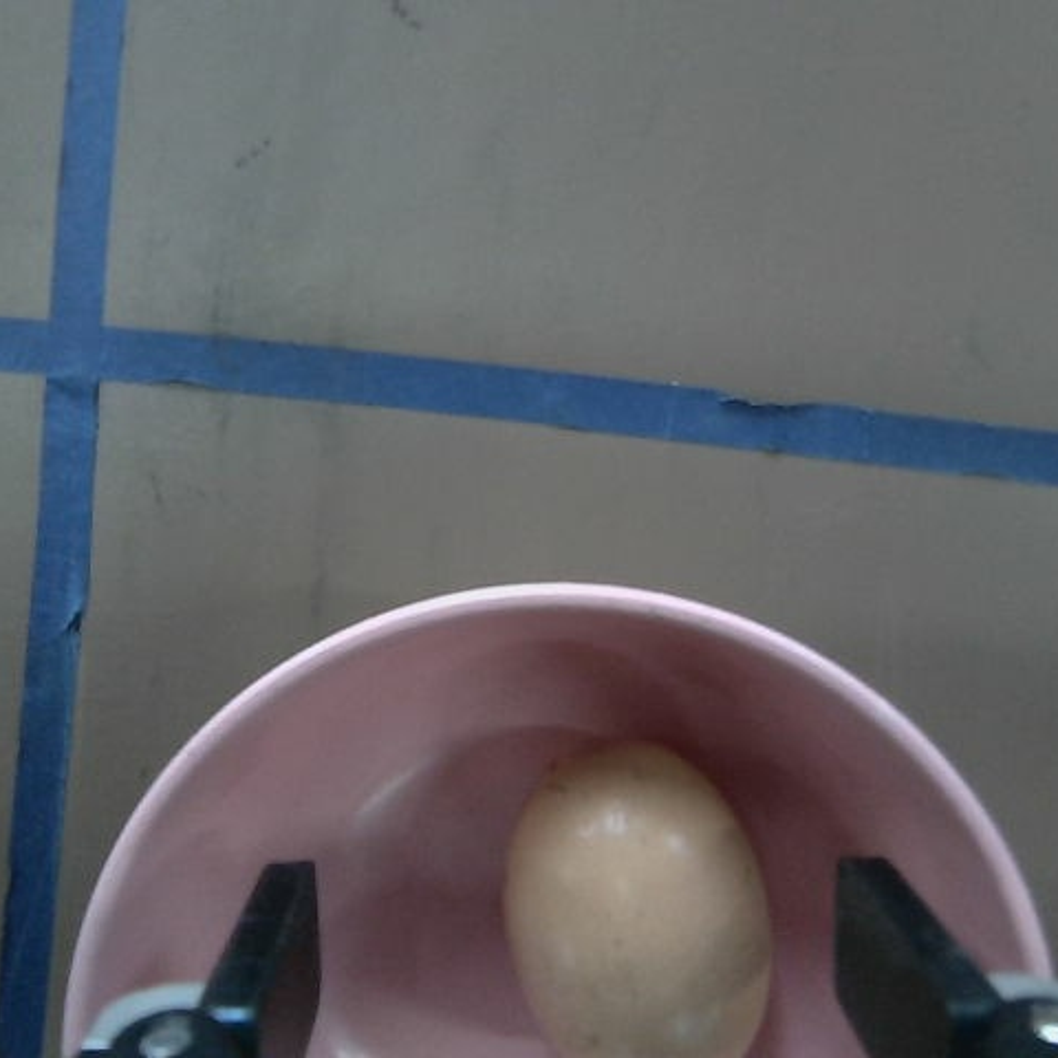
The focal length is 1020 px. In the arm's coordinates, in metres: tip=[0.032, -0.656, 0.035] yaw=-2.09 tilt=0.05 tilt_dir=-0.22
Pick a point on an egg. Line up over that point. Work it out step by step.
Egg: at (631, 898)
Spot straight below the gripper: (571, 898)
Offset right in the image: about 0.009 m
Offset up in the image: about 0.003 m
Image right, in the arm's axes = (cos(yaw), sin(yaw)) = (cos(-2.09), sin(-2.09)) = (-0.496, -0.868)
Image up, in the arm's axes = (-sin(yaw), cos(yaw)) = (0.868, -0.496)
Move = offset right * image right + offset up * image up = 0.009 * (-0.496, -0.868) + 0.003 * (0.868, -0.496) = (-0.002, -0.009) m
New position = tip + move = (0.032, -0.656) + (-0.002, -0.009) = (0.030, -0.665) m
Distance to move = sqrt((-0.002)^2 + (-0.009)^2) = 0.009 m
Lined up to begin with (within 0.02 m)? 0.009 < 0.02, so yes
